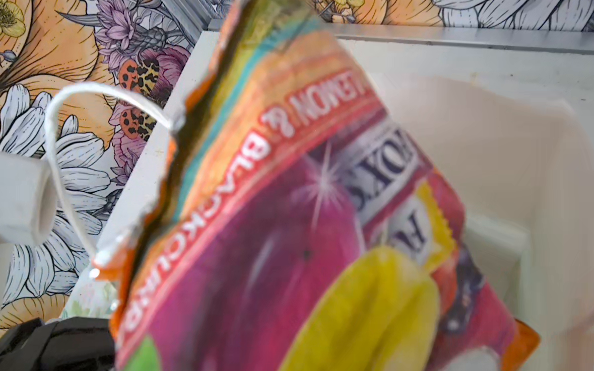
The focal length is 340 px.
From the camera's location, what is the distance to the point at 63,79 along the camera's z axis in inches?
23.16

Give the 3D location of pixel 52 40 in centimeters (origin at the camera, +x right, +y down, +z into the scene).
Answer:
(-38.8, -21.0, 56.8)

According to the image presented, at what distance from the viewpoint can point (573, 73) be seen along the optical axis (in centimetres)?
37.9

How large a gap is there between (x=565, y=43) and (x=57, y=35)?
70.7cm

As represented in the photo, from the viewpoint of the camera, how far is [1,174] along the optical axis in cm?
11.8

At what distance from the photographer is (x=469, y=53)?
1.453ft

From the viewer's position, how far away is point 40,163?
0.12 metres

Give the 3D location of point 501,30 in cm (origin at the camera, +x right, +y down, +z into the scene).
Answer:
(25.3, -17.5, 44.9)

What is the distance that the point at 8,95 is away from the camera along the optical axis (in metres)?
0.53

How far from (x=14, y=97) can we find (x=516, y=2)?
701mm

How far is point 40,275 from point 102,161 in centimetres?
22.6

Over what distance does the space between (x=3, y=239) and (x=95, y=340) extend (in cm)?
4.9

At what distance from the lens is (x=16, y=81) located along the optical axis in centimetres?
53.9

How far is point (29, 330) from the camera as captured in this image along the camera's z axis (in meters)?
0.16

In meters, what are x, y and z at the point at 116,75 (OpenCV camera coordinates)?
(-0.335, -0.186, 0.657)

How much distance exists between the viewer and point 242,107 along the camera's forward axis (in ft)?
0.22

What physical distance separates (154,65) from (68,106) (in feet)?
0.60
